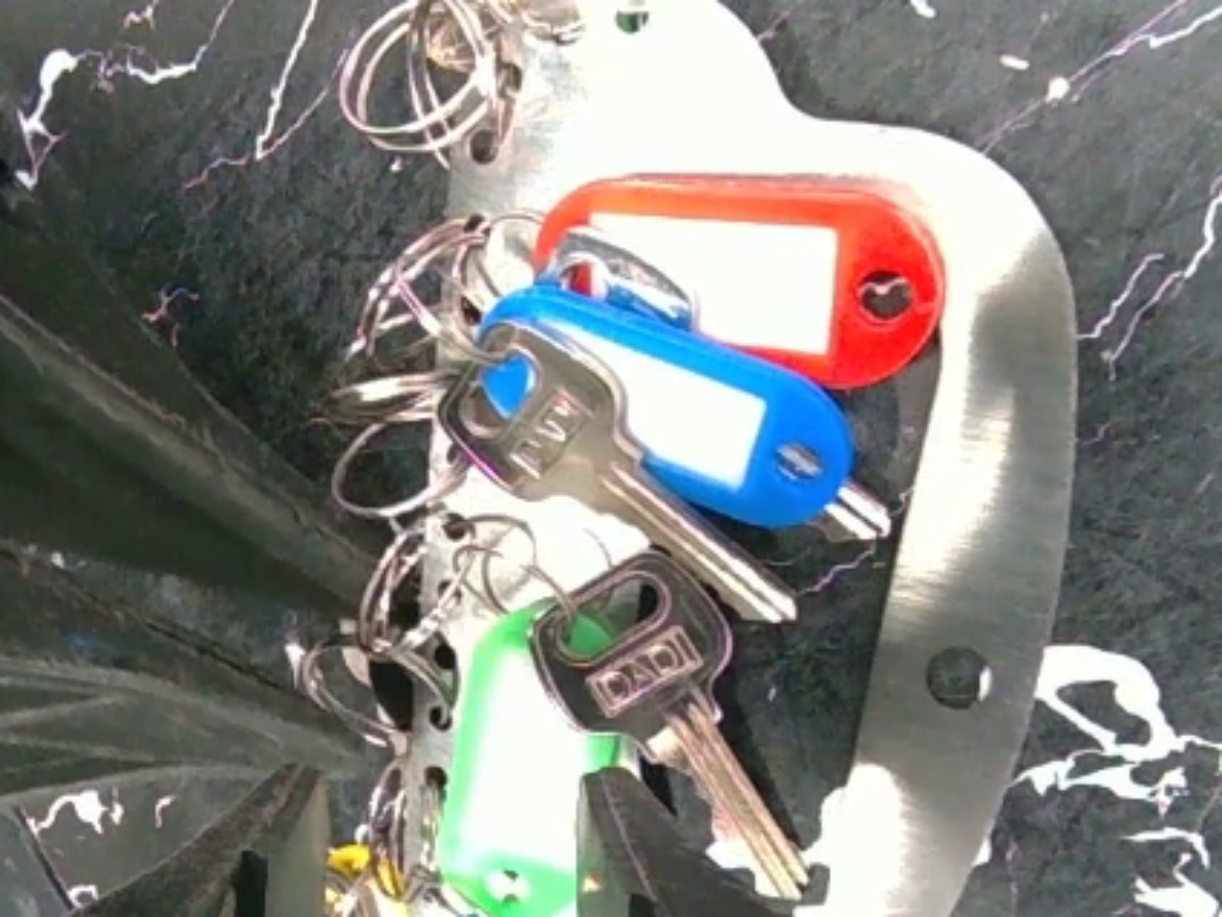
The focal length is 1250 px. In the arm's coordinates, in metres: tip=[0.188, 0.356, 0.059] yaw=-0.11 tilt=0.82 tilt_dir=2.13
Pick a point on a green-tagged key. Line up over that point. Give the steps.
Green-tagged key: pixel (520, 768)
Where the gripper would land: (545, 736)
Gap right in the picture: about -0.003 m
Gap up in the picture: about -0.005 m
Picture right, in the arm's axes = (cos(yaw), sin(yaw)) = (cos(-0.11), sin(-0.11)) = (0.994, -0.110)
Picture up, in the arm's axes = (-sin(yaw), cos(yaw)) = (0.110, 0.994)
Move = gap right * picture right + gap up * picture up = -0.003 * (0.994, -0.110) + (-0.005) * (0.110, 0.994) = (-0.004, -0.005) m
New position = tip + move = (0.188, 0.356) + (-0.004, -0.005) = (0.184, 0.351) m
Length of the move = sqrt((-0.004)^2 + (-0.005)^2) = 0.006 m
Lined up before moving (within 0.02 m)? 0.006 < 0.02, so yes
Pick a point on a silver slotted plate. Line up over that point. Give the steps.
Silver slotted plate: pixel (655, 99)
Where the gripper would land: (545, 736)
Gap right in the picture: about 0.008 m
Gap up in the picture: about 0.080 m
Picture right, in the arm's axes = (cos(yaw), sin(yaw)) = (cos(-0.11), sin(-0.11)) = (0.994, -0.110)
Picture up, in the arm's axes = (-sin(yaw), cos(yaw)) = (0.110, 0.994)
Move = gap right * picture right + gap up * picture up = 0.008 * (0.994, -0.110) + 0.080 * (0.110, 0.994) = (0.017, 0.079) m
New position = tip + move = (0.188, 0.356) + (0.017, 0.079) = (0.205, 0.435) m
Length of the move = sqrt(0.017^2 + 0.079^2) = 0.081 m
Lined up before moving (within 0.02 m)? 0.081 >= 0.02, so no
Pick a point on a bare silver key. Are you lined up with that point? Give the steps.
Bare silver key: pixel (554, 451)
Where the gripper would land: (545, 736)
Gap right in the picture: about 0.000 m
Gap up in the picture: about 0.038 m
Picture right, in the arm's axes = (cos(yaw), sin(yaw)) = (cos(-0.11), sin(-0.11)) = (0.994, -0.110)
Picture up, in the arm's axes = (-sin(yaw), cos(yaw)) = (0.110, 0.994)
Move = gap right * picture right + gap up * picture up = 0.000 * (0.994, -0.110) + 0.038 * (0.110, 0.994) = (0.004, 0.038) m
New position = tip + move = (0.188, 0.356) + (0.004, 0.038) = (0.192, 0.394) m
Length of the move = sqrt(0.004^2 + 0.038^2) = 0.038 m
Lined up (within 0.02 m)? 0.038 >= 0.02, so no
